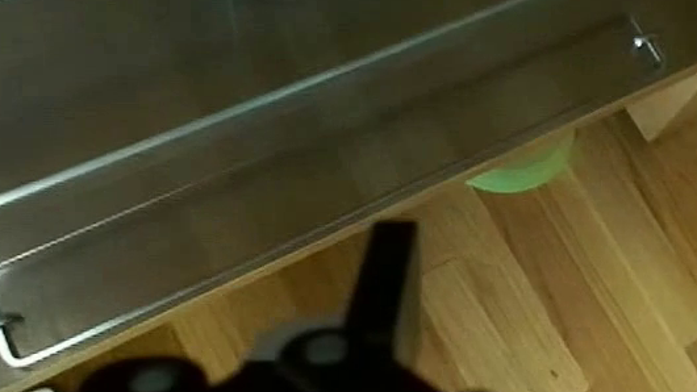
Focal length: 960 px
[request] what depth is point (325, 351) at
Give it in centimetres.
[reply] 12 cm.
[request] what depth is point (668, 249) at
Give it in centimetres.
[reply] 108 cm.
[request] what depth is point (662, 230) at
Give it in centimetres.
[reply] 109 cm.
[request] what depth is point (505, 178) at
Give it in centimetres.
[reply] 105 cm.
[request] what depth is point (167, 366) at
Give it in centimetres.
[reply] 11 cm.
